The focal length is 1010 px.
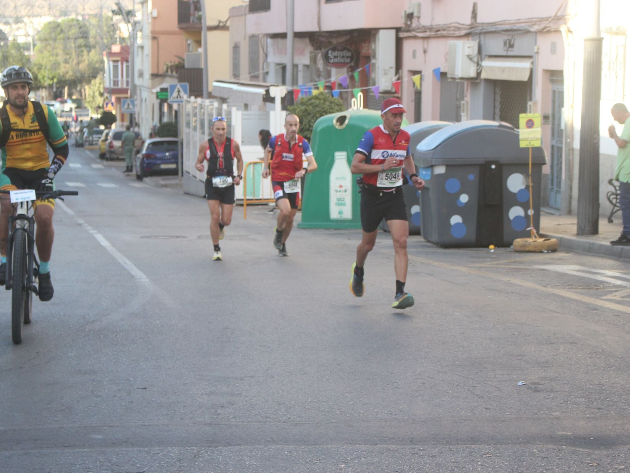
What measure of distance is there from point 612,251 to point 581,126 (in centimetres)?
207

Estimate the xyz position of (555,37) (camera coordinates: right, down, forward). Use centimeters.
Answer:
(433, -359, 1834)

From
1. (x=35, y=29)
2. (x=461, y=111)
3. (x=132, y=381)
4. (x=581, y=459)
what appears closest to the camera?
(x=581, y=459)

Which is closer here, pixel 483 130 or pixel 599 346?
pixel 599 346

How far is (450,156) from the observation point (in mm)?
13883

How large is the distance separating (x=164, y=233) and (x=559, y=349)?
10.6 metres

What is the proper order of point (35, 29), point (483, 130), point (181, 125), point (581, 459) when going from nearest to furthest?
point (581, 459) → point (483, 130) → point (181, 125) → point (35, 29)

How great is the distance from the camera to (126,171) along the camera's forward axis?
154 ft

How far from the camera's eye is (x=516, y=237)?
555 inches

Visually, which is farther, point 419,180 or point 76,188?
point 76,188

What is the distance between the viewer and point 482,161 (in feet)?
45.7

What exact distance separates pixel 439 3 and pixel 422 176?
10.5 m

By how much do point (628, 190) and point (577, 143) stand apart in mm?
4752

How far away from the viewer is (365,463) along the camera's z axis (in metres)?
4.69

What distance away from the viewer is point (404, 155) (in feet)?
29.0

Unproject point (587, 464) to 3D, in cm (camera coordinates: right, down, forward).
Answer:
(125, 104, 466)

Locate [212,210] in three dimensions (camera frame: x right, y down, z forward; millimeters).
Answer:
(-1267, -326, 12493)

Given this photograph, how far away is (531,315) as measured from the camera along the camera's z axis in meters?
8.33

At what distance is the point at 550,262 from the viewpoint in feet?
39.9

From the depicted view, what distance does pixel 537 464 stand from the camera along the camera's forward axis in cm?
466

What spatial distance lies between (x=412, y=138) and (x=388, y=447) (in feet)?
37.3

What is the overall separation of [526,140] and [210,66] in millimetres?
43539

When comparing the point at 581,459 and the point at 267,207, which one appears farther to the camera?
the point at 267,207
